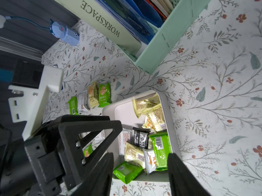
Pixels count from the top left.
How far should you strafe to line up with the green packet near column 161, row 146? 43 millimetres right or so.
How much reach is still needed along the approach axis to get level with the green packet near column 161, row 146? Around 110 millimetres forward.
